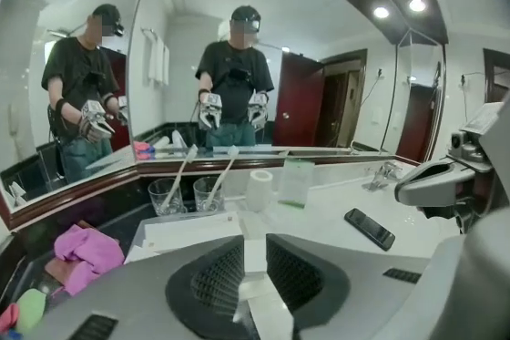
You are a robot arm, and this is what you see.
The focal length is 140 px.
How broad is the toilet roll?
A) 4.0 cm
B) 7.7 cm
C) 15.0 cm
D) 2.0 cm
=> B)
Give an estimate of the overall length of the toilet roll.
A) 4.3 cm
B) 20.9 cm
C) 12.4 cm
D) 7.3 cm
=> C)
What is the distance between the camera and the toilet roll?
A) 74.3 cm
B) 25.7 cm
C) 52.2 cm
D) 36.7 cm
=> D)
